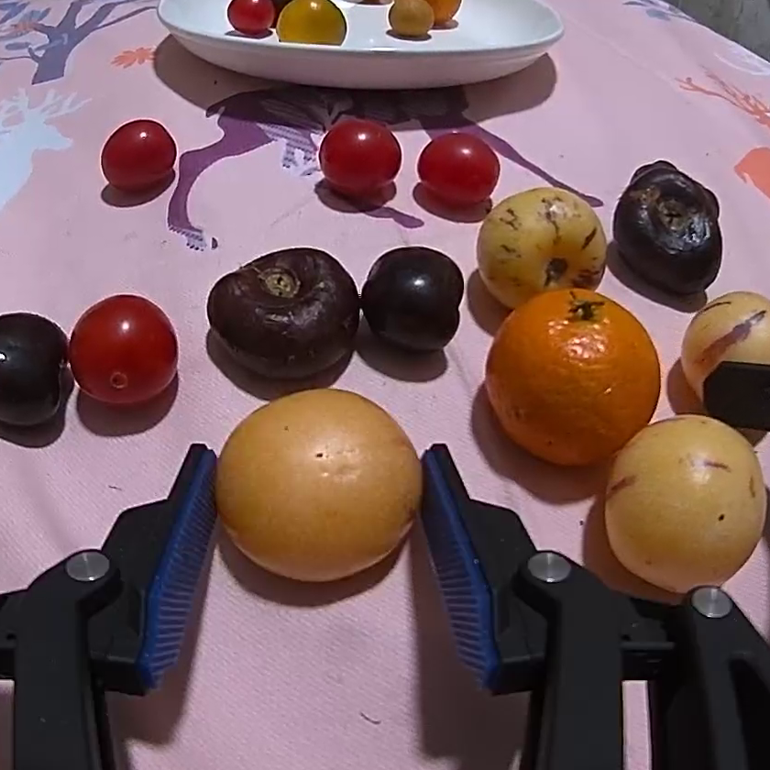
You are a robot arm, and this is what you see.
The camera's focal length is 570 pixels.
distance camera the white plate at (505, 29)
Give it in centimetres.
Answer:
It's roughly 33.4 centimetres from the lens.
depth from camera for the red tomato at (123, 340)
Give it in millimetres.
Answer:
It's roughly 136 millimetres from the lens.
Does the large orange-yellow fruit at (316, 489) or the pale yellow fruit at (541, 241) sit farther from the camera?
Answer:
The pale yellow fruit.
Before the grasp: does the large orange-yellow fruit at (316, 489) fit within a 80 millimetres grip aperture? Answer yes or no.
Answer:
yes
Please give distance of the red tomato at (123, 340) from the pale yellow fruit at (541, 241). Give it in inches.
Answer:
approx 4.6 inches
